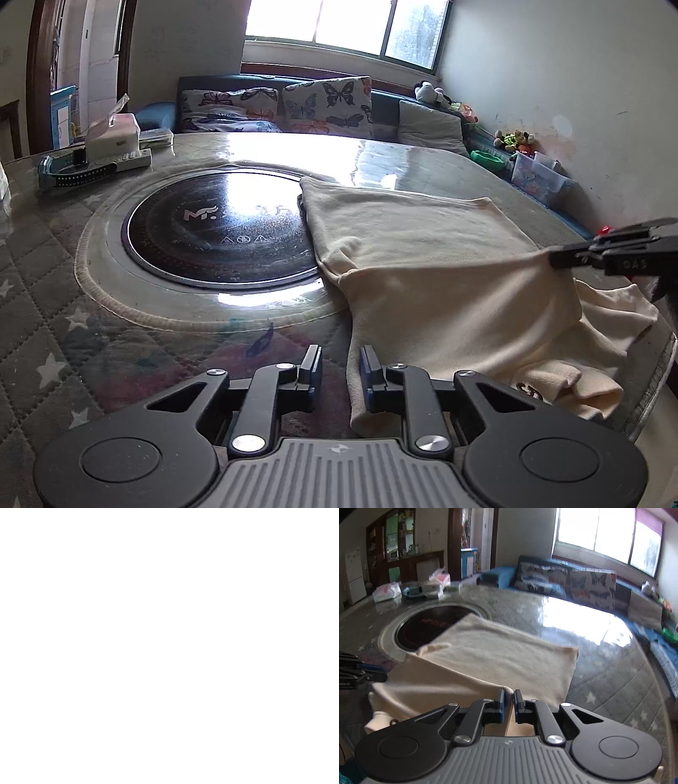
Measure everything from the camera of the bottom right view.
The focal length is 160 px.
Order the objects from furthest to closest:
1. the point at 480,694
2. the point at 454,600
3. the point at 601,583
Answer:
1. the point at 601,583
2. the point at 454,600
3. the point at 480,694

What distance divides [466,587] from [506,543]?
1.72m

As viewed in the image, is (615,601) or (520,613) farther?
(615,601)

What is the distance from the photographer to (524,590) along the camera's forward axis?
5.342 feet

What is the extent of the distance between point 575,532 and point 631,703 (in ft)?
9.49

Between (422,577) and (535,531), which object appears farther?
(422,577)

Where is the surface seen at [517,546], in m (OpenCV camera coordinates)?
(0.121, -1.484, 1.772)

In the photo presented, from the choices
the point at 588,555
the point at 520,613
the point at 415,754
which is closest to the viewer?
the point at 415,754

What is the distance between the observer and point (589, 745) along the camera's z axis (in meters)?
0.05

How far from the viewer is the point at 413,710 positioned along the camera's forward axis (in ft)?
0.54

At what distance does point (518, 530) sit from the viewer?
5.330 feet

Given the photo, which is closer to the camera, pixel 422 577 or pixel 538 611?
pixel 538 611

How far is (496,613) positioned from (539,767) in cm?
43.3

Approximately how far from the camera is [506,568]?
1.70m

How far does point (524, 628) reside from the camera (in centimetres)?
39.0

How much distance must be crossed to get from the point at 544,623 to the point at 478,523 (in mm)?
4492

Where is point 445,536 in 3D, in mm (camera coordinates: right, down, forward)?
(-1021, -1940, 1872)

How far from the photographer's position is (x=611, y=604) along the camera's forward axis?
1.57 metres

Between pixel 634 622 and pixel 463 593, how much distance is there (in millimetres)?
1941

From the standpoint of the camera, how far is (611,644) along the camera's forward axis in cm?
37.2

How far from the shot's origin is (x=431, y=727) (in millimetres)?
60

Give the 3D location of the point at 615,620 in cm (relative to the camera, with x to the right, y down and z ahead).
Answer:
(42.2, -13.7, 50.8)

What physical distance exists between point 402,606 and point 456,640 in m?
0.35
